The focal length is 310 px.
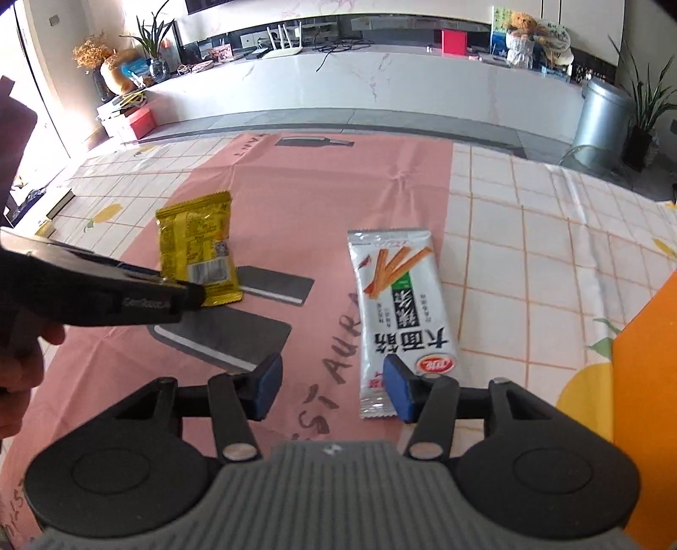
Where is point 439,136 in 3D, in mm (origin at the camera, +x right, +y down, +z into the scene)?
(438, -615, 1163)

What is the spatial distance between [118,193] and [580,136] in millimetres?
1635

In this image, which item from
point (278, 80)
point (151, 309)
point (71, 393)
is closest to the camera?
point (151, 309)

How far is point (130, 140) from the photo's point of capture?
164.9cm

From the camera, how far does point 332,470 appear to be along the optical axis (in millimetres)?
51

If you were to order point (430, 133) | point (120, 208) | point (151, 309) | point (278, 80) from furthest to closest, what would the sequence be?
point (278, 80) → point (430, 133) → point (120, 208) → point (151, 309)

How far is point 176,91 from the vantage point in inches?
58.51

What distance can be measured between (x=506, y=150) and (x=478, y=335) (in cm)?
122.9

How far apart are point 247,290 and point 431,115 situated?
143.3cm

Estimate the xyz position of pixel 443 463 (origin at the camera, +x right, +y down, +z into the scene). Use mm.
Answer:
(22, 35, 53)

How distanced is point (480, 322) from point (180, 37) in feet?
7.58

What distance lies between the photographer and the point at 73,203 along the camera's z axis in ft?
1.26

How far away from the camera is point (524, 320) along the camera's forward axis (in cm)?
18.5

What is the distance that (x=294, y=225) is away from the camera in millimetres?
264

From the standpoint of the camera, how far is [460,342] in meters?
0.18

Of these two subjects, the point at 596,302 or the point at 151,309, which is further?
the point at 596,302

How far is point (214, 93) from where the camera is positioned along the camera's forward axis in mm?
1470

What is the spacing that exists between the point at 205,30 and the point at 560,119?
2.05 m

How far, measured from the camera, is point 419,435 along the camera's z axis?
6.3 cm

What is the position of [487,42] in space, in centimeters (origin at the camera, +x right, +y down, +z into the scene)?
(77.5, -122.5, 111.3)

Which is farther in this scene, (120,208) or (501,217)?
(120,208)

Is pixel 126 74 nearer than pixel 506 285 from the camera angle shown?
No

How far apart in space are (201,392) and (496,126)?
158.9cm
